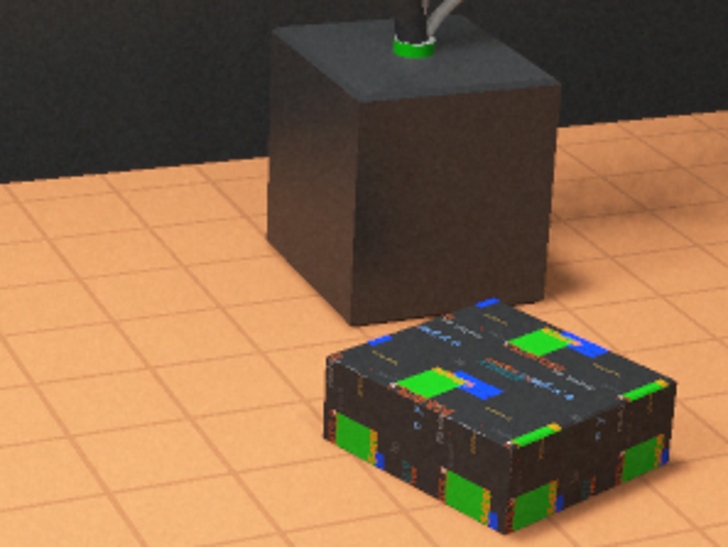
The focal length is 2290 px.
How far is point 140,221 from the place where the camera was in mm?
912

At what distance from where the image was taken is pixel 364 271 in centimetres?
81.8

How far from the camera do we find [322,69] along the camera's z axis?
0.821m

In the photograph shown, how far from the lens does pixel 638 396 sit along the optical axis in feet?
2.347

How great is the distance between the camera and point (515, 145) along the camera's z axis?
823mm

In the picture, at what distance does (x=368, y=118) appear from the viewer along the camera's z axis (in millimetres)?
796
